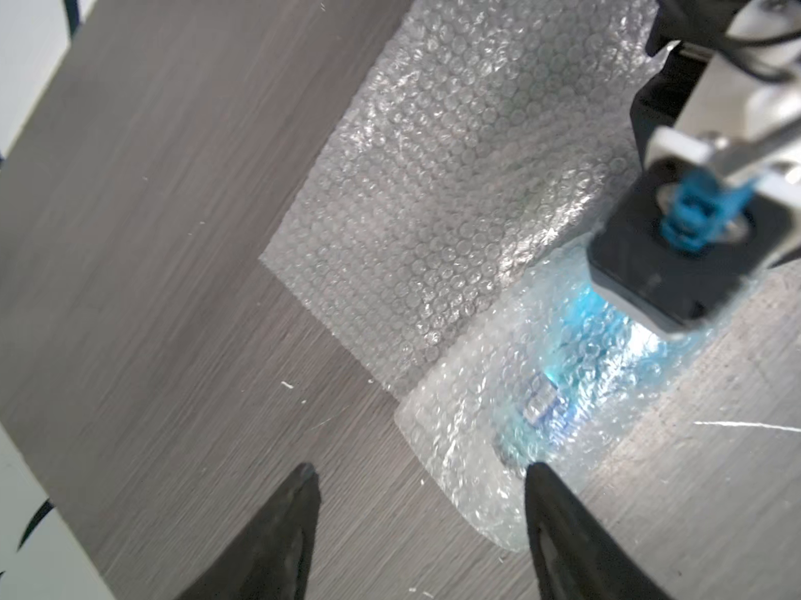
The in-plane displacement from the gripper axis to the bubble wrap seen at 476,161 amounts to 4 cm to the right and 6 cm up.
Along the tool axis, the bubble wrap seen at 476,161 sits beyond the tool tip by 18 cm.
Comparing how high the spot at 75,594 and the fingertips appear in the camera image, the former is lower.
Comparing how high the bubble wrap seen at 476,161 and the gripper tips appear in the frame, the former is higher.
